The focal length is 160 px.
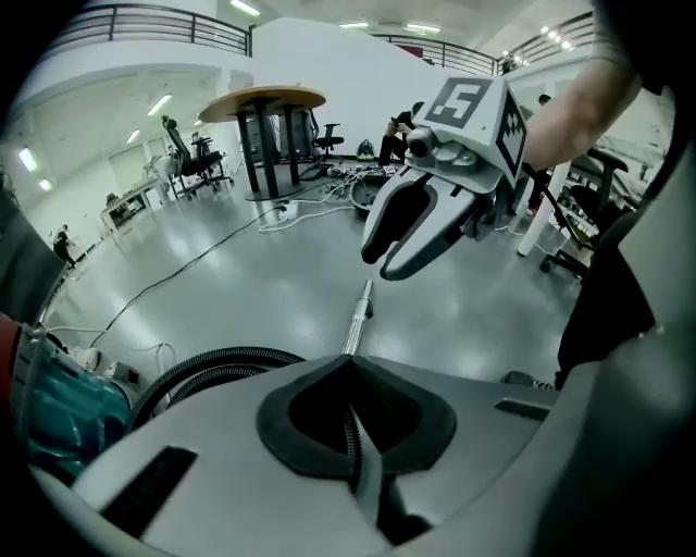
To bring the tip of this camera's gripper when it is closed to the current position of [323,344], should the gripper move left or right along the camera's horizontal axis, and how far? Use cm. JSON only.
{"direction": "left", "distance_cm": 6.7}

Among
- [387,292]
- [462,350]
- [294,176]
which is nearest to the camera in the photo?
[462,350]

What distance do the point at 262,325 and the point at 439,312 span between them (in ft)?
1.718

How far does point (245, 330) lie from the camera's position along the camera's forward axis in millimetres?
406

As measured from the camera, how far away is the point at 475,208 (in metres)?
0.104

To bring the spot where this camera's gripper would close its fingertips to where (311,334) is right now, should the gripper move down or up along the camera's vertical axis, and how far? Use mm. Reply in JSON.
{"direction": "down", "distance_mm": 102}

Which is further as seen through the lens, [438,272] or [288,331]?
[438,272]

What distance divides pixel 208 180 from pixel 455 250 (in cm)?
278.3

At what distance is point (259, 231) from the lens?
783mm

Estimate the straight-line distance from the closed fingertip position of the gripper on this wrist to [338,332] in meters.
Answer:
0.324

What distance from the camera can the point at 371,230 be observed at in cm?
17.4

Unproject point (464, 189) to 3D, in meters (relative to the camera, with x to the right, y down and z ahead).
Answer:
(0.093, -0.068, 0.106)

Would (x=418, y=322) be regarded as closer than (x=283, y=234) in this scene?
Yes

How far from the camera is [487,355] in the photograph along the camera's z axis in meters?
0.354

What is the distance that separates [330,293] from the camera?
51.0cm

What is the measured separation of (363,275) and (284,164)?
322.0cm

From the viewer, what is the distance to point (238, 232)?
2.579 ft

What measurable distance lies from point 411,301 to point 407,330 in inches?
4.04

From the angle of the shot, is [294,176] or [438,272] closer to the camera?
[438,272]

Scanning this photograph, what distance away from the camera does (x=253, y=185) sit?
1.301 metres

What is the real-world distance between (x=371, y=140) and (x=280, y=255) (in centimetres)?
343.4

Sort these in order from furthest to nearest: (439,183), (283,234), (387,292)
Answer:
(283,234), (387,292), (439,183)

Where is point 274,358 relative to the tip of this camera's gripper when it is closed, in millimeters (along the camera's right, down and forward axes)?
(-162, 123, 201)

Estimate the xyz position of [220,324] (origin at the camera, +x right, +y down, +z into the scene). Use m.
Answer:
(-0.379, 0.148, 0.410)

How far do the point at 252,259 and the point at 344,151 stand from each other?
3447mm

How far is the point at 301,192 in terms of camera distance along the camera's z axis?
125.9cm

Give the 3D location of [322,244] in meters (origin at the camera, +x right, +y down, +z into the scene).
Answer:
(-0.107, -0.134, 0.697)
